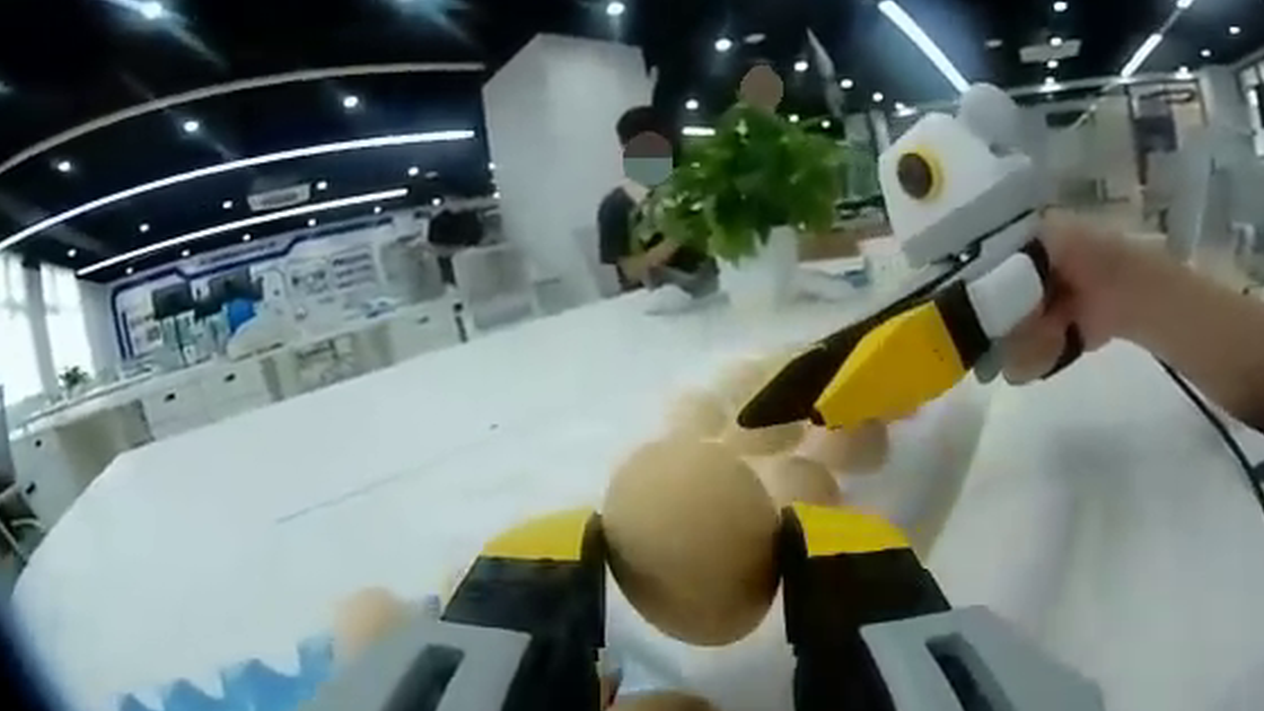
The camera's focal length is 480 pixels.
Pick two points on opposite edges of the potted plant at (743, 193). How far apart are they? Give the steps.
True size ≈ 23.3 cm
Opposite edges: (682, 152), (798, 230)
Size in the image = sqrt((798 - 682)^2 + (230 - 152)^2) = 140 px
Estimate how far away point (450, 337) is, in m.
2.48
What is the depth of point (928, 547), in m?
0.17
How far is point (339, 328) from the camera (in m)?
2.38
